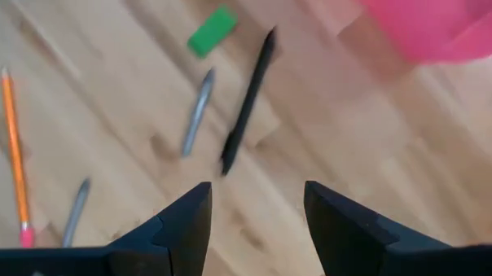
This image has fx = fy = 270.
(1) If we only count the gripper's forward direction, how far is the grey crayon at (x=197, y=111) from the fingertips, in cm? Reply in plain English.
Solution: Along the tool axis, the grey crayon at (x=197, y=111) sits beyond the tool tip by 15.7 cm.
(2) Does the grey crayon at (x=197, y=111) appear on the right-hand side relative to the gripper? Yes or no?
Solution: No
